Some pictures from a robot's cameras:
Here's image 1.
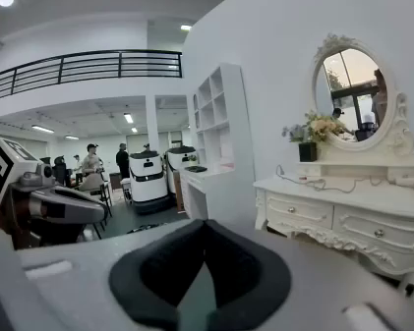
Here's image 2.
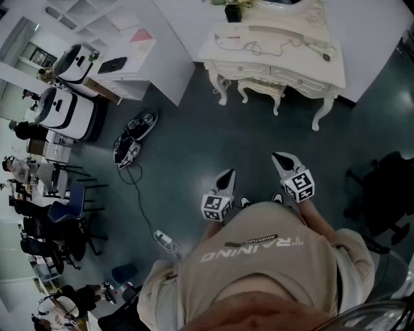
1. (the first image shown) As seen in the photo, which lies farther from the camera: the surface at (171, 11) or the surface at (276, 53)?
The surface at (171, 11)
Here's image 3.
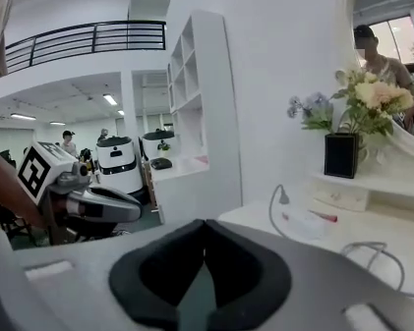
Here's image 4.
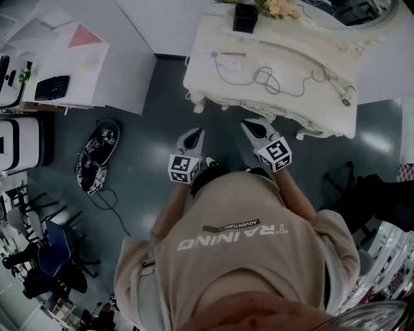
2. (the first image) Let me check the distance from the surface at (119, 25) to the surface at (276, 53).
480 cm
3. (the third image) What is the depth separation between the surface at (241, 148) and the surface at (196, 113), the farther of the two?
58 cm
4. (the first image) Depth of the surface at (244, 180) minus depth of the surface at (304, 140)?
66 cm
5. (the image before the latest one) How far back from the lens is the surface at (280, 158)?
75 cm
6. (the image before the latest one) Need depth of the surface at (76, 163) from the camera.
19 cm
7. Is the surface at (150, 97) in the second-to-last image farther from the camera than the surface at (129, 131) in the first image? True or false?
False
